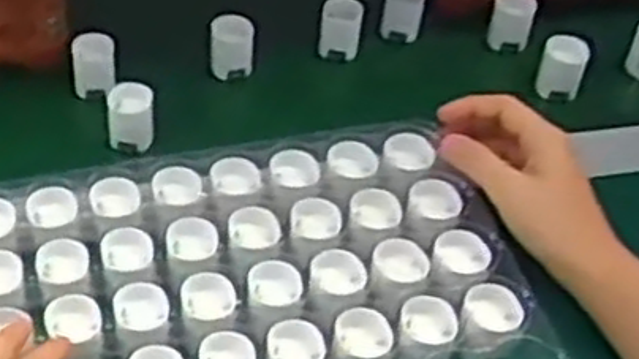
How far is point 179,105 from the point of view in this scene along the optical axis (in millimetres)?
762

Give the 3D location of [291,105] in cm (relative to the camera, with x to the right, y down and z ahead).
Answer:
(-2.1, -5.5, 77.8)

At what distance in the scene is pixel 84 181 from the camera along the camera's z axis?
60.5cm

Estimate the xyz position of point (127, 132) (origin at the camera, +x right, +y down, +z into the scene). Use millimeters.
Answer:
(-125, -31, 680)

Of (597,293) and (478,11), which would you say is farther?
(478,11)

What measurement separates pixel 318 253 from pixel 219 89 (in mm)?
213

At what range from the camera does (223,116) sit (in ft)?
2.56

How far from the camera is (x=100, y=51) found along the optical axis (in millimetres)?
715

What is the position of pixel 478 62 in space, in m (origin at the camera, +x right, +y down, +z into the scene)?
(0.115, -0.085, 0.786)

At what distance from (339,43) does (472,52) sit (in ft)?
0.33

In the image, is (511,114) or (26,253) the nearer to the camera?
(26,253)

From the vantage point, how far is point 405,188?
2.074ft

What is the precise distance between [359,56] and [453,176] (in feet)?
0.56

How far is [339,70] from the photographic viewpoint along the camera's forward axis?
0.76 meters

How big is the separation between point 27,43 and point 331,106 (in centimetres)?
22.7

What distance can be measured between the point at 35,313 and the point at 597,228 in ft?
1.02

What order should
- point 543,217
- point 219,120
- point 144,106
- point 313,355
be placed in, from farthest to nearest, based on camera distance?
point 219,120 → point 144,106 → point 543,217 → point 313,355

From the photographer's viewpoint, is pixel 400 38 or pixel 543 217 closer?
pixel 543 217

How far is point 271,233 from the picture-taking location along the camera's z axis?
60.1 cm

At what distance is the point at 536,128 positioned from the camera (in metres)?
0.62

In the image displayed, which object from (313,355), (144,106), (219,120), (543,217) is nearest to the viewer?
(313,355)

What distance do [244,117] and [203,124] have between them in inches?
1.22

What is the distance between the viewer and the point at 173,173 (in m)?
0.62
